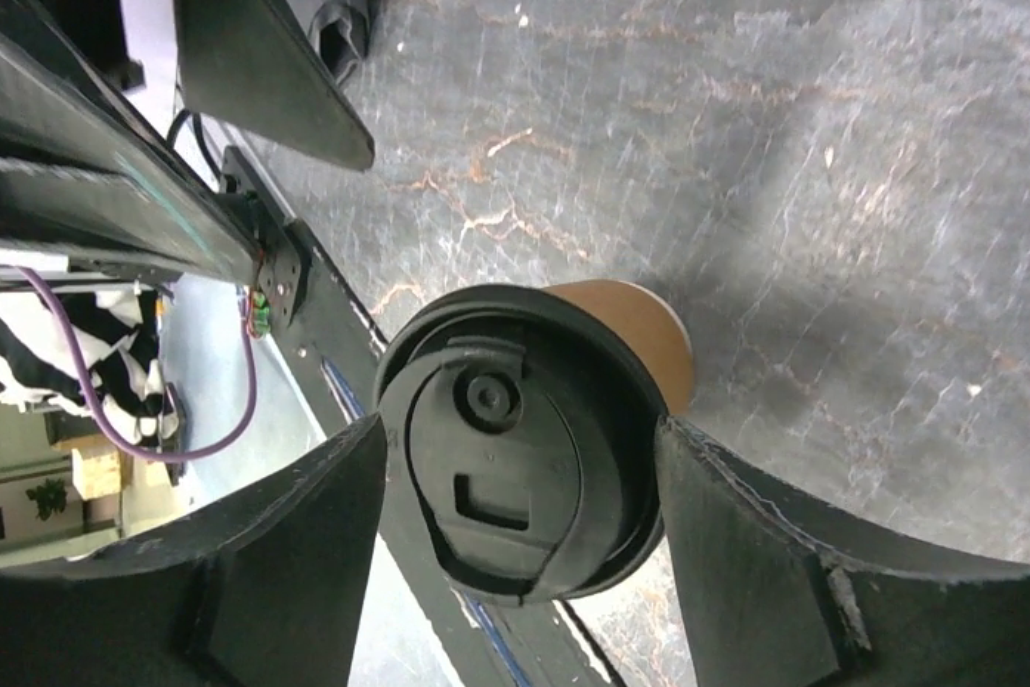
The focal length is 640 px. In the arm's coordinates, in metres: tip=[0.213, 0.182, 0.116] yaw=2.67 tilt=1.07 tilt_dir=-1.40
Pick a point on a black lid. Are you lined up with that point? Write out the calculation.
Black lid: at (517, 395)
Spot straight below the gripper: (537, 424)
Offset right in the picture ≈ -0.004 m
Offset up in the picture ≈ 0.007 m
Picture right, in the arm's axes = (cos(yaw), sin(yaw)) = (cos(2.67), sin(2.67)) = (-0.891, 0.454)
Picture up, in the arm's axes = (-sin(yaw), cos(yaw)) = (-0.454, -0.891)
Move = offset right · picture right + offset up · picture up = -0.004 · (-0.891, 0.454) + 0.007 · (-0.454, -0.891) = (0.000, -0.008) m
Goal = tip + move = (0.213, 0.182) + (0.000, -0.008) = (0.213, 0.174) m
Distance to move = √(0.000² + (-0.008)²) = 0.008 m
Lined up (within 0.02 m)? 0.008 < 0.02, so yes
